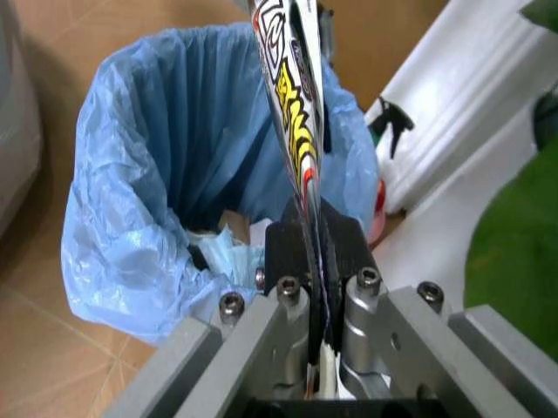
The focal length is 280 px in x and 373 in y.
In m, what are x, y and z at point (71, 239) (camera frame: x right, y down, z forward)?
(-0.149, 0.016, 0.204)

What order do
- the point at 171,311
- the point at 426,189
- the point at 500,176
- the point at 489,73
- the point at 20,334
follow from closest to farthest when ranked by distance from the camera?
the point at 171,311 < the point at 500,176 < the point at 20,334 < the point at 489,73 < the point at 426,189

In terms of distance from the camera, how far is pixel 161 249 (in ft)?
0.58

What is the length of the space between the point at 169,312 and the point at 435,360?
158mm

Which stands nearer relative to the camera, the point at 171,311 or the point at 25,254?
the point at 171,311

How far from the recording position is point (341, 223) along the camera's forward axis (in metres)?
0.12

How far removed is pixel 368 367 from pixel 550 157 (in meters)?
0.20

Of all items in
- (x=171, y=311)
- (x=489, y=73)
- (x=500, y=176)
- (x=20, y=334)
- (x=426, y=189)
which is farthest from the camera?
(x=426, y=189)

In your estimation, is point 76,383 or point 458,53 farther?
point 458,53

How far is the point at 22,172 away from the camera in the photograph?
16.41 inches

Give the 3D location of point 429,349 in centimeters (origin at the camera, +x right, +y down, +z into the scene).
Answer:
(3.4, 2.3, 6.3)

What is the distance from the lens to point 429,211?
0.42 m

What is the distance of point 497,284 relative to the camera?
0.20 m

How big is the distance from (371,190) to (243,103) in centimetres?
18.1

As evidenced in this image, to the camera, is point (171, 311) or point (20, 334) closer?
point (171, 311)

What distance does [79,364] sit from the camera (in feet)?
1.36

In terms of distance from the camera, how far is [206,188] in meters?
0.41

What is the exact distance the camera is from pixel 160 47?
0.26m

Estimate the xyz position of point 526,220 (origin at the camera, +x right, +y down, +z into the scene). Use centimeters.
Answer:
(17.6, 0.5, 19.6)

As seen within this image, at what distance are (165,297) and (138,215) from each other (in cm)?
4.4

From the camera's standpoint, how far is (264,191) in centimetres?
42.9

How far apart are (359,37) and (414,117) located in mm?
265

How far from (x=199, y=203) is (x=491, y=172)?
37.5 cm
